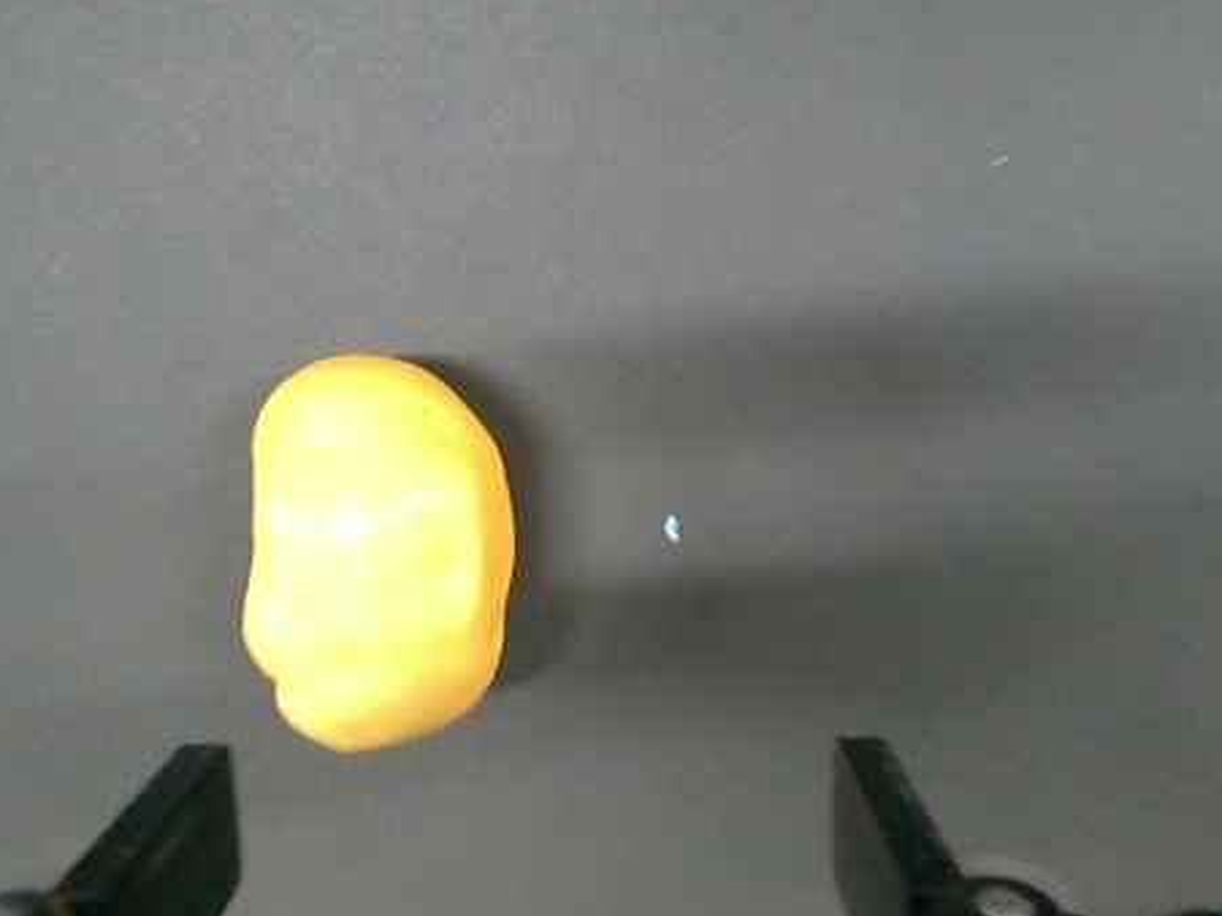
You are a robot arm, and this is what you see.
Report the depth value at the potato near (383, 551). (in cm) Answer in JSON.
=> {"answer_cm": 23.6}
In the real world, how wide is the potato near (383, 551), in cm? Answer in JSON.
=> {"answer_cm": 6.1}
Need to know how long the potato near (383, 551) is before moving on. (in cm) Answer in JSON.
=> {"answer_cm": 9.3}
